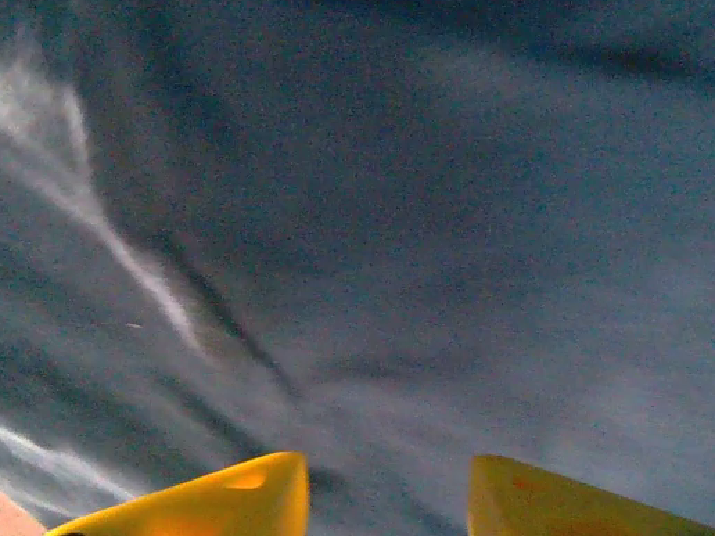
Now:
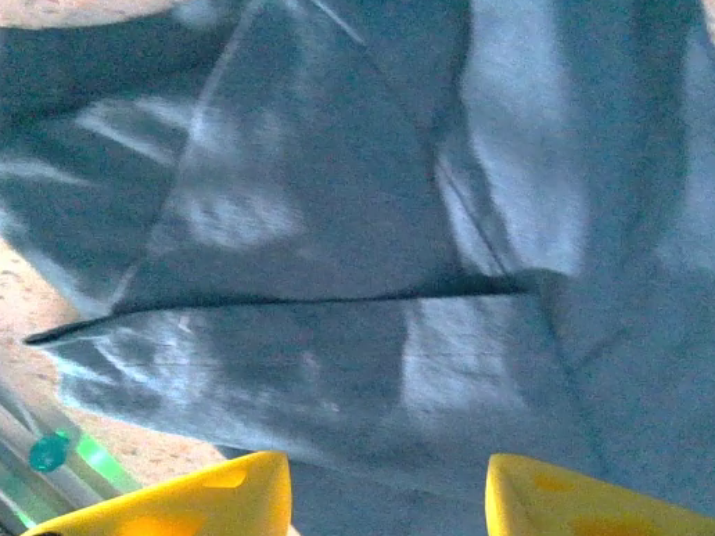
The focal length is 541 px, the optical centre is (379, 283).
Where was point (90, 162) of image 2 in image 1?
out of view
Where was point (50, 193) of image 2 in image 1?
out of view
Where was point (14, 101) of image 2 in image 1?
out of view
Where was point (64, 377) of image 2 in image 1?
out of view
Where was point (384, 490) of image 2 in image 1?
out of view
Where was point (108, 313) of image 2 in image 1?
out of view
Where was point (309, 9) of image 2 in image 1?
out of view
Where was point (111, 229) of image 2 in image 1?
out of view
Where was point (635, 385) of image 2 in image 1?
out of view
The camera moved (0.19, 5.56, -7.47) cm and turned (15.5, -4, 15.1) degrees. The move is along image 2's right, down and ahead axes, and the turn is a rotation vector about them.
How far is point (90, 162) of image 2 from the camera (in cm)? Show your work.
In image 1: out of view, so can't triangulate
Estimated depth ≈ 16.3 cm
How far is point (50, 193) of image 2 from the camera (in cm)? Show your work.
In image 1: out of view, so can't triangulate
Estimated depth ≈ 16.5 cm
